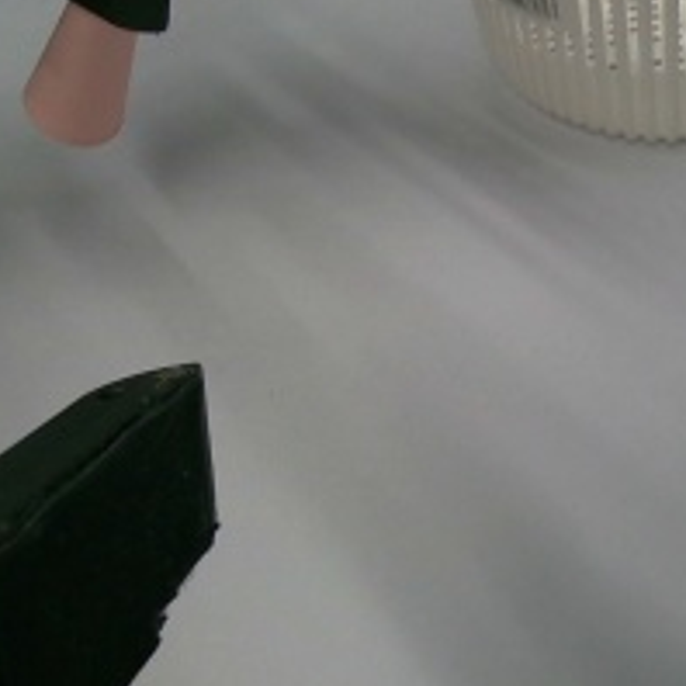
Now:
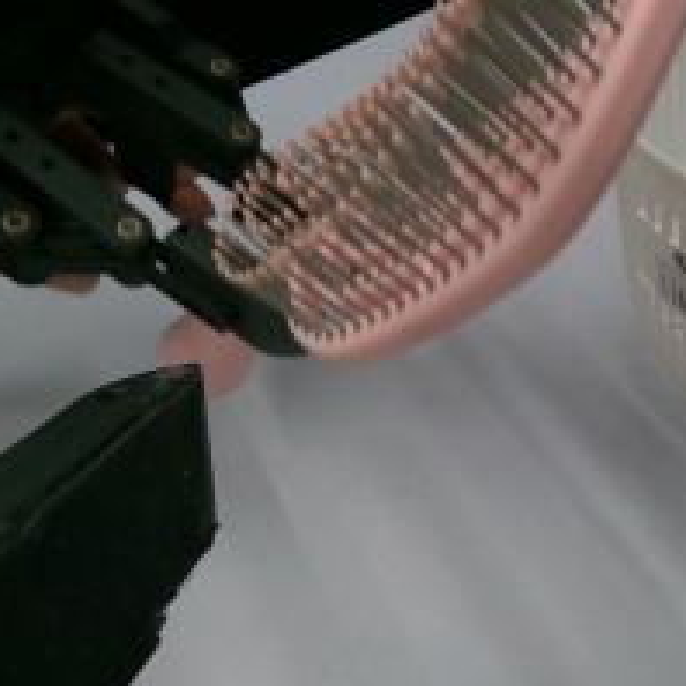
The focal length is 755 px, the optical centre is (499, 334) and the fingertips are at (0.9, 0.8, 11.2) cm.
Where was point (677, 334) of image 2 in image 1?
[517, 35]
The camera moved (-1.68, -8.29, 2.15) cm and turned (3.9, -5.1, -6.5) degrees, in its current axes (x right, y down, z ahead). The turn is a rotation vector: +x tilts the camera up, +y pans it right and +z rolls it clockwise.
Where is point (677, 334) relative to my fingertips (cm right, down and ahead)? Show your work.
Match in image 1: (517, 35)
Lens distortion: small
Corrected for the turn = (517, 35) rotated by (-3.9, 5.1, 6.5) degrees = (614, 98)
Shift in y = 98 - 334 = -236 px
Pixels from centre = 98 - 334 = -236 px
Depth = (focal length * move down - pixels from centre * move ahead) / shift = (755 * (-8.29) - (-236) * 2.15) / (-236) = (-6258.95 - (-507.4)) / (-236) = -5751.55 / (-236) = 24.4 cm
Right of the camera = (x - centre x) * depth / focal length = (677 - 499) * 24.4 / 755 = 5.8 cm
Down from the camera = (y - centre y) * depth / focal length = (334 - 334) * 24.4 / 755 = 0.0 cm
Offset = (right, down, depth) - fingertips = (5.8, 0.0, 24.4) - (0.9, 0.8, 11.2) = (4.9, -0.8, 13.2) cm
Would the fingertips close on that exact spot? no
